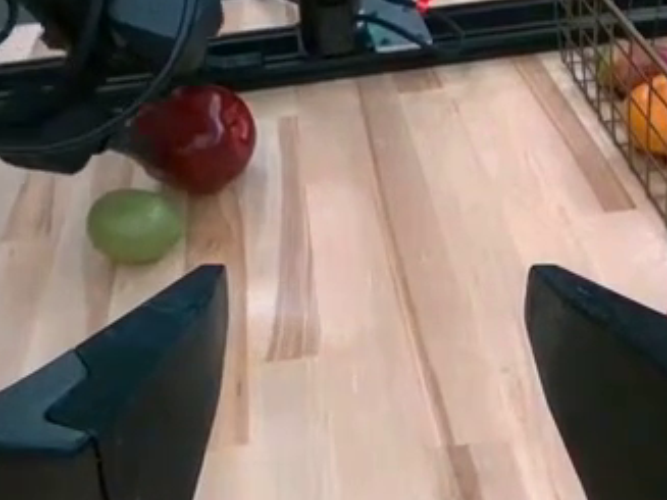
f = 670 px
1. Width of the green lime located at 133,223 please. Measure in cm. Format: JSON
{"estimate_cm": 5.8}
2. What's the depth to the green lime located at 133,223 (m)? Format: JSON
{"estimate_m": 0.418}
